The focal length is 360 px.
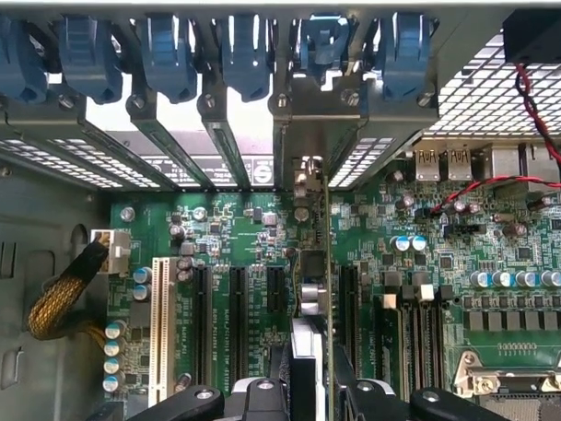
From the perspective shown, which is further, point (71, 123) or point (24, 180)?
point (24, 180)

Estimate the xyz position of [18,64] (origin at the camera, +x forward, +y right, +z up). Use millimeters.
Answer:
(90, -65, 37)

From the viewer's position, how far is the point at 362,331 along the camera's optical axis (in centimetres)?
20.3

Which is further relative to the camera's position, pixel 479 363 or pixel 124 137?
pixel 479 363

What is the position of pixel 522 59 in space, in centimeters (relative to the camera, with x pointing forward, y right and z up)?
(8.7, 5.8, 3.6)

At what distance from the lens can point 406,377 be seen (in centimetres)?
19.6

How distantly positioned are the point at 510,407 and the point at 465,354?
0.036 meters

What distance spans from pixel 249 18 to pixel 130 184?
0.131 m

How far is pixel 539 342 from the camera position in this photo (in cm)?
20.2

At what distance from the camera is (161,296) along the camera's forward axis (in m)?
0.193

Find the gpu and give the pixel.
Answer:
(315, 271)

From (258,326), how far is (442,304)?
0.101 meters

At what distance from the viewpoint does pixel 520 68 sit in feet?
0.308

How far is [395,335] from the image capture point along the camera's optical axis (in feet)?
0.639

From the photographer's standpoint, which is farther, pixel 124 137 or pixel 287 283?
pixel 287 283

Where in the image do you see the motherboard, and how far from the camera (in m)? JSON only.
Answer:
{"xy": [225, 225], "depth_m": 0.210}

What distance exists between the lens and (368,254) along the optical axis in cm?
20.8

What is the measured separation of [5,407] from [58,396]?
1.35 inches

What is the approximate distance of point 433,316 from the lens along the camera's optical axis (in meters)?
0.198
